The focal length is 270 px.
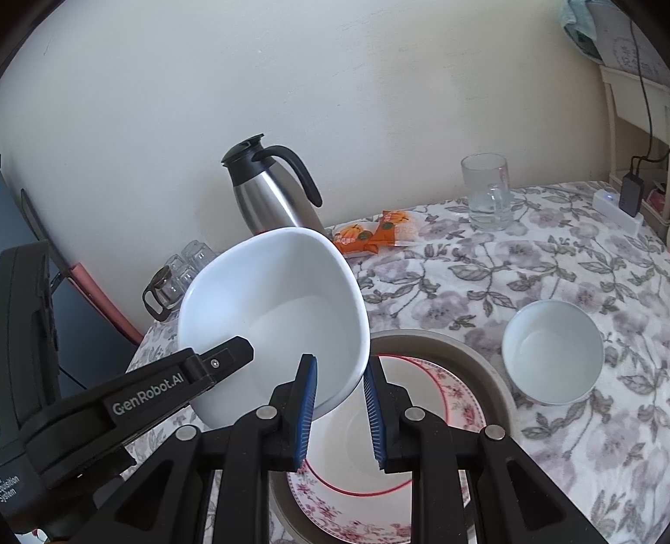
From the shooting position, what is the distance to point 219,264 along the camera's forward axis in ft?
0.529

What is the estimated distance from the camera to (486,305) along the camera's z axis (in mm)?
302

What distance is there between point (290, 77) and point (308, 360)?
1.797 feet

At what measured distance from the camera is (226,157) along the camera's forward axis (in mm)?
409

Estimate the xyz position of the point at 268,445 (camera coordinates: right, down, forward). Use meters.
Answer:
(-0.019, 0.049, 0.063)

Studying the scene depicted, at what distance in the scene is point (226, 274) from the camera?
0.545ft

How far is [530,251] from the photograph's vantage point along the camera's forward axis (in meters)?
0.324

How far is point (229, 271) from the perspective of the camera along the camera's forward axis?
0.544 feet

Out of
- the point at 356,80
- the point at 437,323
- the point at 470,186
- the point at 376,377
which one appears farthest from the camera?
the point at 356,80

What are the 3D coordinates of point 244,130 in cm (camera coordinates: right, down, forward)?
(-20.3, -32.6, 52.1)

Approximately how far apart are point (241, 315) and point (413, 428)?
0.147 meters

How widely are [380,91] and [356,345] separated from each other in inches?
19.81

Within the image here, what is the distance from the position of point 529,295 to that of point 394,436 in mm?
316

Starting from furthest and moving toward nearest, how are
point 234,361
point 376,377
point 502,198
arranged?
1. point 502,198
2. point 234,361
3. point 376,377

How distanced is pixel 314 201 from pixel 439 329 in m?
0.280

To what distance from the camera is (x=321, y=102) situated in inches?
18.18

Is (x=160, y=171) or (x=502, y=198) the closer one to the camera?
(x=502, y=198)

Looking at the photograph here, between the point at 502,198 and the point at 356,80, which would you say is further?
the point at 356,80

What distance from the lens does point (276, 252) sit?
0.538 feet

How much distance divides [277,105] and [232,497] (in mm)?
602

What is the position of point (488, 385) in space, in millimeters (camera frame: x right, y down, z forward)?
(131, 94, 185)

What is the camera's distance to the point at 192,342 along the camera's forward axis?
0.481ft

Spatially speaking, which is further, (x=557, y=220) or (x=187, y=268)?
(x=187, y=268)
